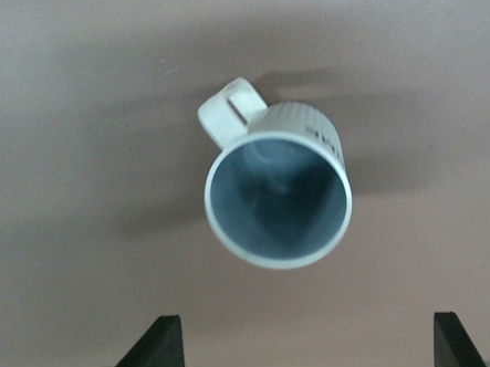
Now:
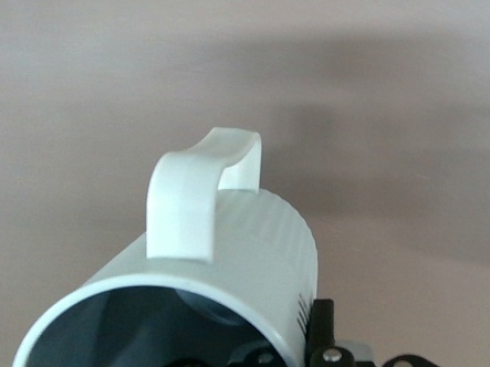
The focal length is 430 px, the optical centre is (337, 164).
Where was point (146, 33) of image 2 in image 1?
out of view
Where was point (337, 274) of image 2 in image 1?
[107, 174]
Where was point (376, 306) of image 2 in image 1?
[154, 196]
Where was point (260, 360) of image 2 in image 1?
on the gripper
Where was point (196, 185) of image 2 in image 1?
moved
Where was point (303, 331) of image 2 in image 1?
on the gripper
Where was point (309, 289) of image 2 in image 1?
moved
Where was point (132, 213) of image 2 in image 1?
out of view
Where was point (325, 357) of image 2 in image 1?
on the gripper
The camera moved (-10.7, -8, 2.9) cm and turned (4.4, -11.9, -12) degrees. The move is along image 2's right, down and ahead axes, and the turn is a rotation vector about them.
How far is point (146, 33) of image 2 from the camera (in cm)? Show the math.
Same point in image 1: out of view, so can't triangulate
Estimated depth ≈ 30.9 cm
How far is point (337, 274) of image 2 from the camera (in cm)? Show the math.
Same point in image 1: (107, 174)
Lens distortion: small
Corrected for the turn = (107, 174) rotated by (-4.4, 11.9, 12) degrees = (210, 169)
Parallax in x = 210 − 337 = -127 px
Pixels from centre = 210 − 337 = -127 px
Depth = (focal length × move right − pixels from centre × move ahead) ÷ parallax = (430 × (-10.7) − (-127) × 2.9) ÷ (-127) = (-4601 − (-368.3)) ÷ (-127) = -4232.7 ÷ (-127) = 33.3 cm
